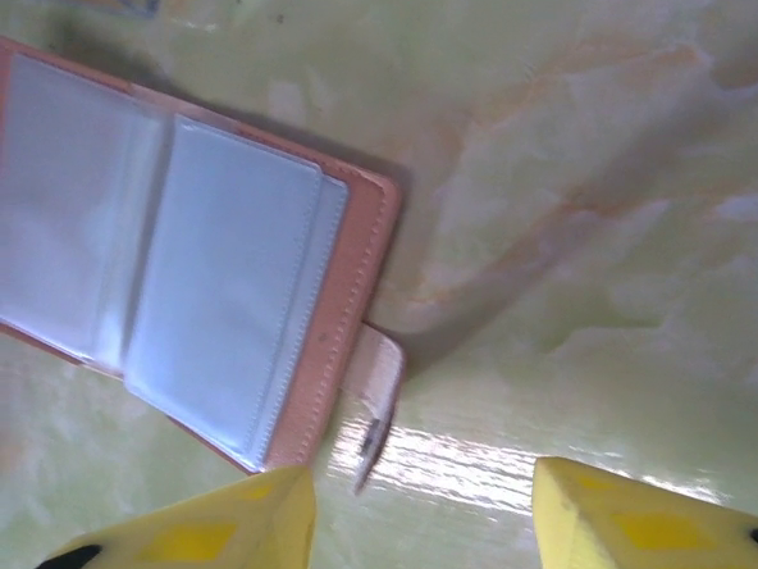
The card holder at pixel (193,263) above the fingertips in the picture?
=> Yes.
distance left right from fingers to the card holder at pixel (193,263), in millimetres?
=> Roughly 73 mm to the left.
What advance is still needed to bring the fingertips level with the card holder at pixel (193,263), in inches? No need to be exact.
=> 3 in ahead.
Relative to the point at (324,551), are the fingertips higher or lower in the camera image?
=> In the camera image, the fingertips appear higher than the point at (324,551).
